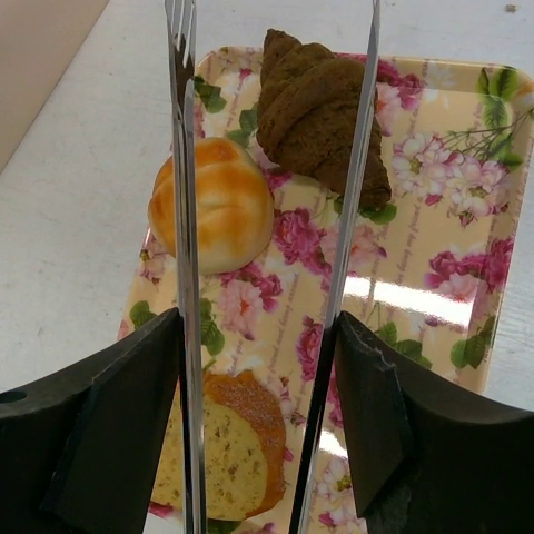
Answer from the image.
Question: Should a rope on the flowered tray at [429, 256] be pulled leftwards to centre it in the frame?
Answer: yes

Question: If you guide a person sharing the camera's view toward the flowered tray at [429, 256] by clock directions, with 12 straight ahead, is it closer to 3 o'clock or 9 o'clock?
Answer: 3 o'clock

